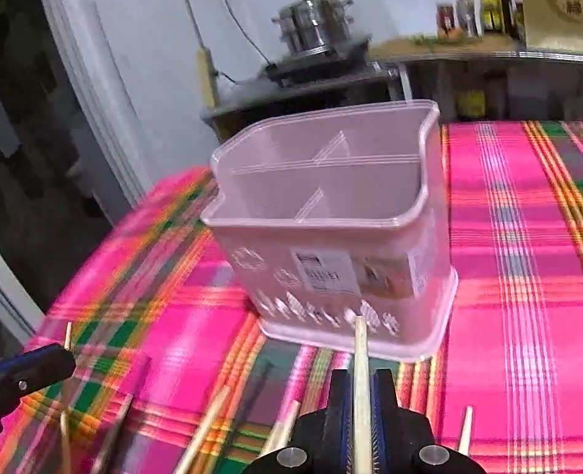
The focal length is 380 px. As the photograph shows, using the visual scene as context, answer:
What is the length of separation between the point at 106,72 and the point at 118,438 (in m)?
1.162

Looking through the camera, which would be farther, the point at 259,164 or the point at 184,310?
the point at 184,310

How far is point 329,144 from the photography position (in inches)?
10.79

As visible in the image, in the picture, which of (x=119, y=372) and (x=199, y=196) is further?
(x=199, y=196)

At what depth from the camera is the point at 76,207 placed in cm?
281.5

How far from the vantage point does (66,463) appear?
252 mm

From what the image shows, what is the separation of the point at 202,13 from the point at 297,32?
41.8 cm

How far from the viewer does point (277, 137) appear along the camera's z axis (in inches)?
11.53

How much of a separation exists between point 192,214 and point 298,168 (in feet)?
1.137

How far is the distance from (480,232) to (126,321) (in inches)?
14.84

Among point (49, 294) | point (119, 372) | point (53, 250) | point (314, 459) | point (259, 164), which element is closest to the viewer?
point (314, 459)

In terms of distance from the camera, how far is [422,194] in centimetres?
18.8

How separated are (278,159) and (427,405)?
0.695 feet

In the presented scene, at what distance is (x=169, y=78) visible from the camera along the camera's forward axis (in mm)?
1218

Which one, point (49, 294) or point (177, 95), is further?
point (49, 294)

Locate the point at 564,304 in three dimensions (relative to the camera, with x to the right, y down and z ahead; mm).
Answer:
(192, 44, 216)

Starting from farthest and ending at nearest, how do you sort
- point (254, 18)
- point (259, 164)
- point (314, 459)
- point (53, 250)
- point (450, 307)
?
1. point (53, 250)
2. point (254, 18)
3. point (259, 164)
4. point (450, 307)
5. point (314, 459)

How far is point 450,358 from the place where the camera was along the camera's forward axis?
0.728 ft

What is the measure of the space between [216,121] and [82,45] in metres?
0.609

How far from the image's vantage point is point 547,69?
104.6cm

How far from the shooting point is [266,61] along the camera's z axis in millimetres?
1649

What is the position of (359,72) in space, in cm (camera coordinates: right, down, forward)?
(19.1, -51.2, 108.5)

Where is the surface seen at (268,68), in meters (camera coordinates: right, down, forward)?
(-0.096, -0.579, 1.217)
